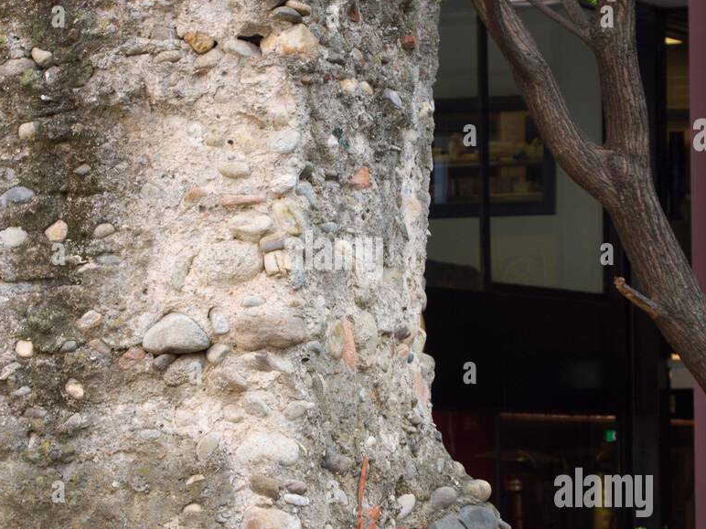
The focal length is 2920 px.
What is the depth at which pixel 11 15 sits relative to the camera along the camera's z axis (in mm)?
9464

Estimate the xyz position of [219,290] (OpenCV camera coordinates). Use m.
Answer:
(-0.41, 0.08, 9.08)

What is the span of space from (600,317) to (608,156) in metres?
15.8

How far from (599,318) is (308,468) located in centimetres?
2279

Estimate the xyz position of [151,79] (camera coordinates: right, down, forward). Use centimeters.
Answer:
(-64, -59, 931)

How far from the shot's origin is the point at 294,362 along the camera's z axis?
898cm

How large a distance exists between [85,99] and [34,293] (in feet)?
2.13

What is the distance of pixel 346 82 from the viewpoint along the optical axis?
949cm

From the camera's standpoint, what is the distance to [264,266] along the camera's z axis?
9.03m

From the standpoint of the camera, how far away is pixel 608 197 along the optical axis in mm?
15835

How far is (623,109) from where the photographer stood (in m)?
15.9

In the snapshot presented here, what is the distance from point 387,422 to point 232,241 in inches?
41.3

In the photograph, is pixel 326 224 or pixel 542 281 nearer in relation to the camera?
pixel 326 224

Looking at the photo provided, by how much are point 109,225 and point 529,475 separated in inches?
797

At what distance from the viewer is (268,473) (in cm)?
882

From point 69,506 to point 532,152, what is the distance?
817 inches

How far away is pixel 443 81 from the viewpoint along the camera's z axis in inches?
1107

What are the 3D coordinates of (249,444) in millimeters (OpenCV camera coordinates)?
(-315, 547, 8868)

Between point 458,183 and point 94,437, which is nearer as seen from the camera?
point 94,437

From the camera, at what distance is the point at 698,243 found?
20926 millimetres
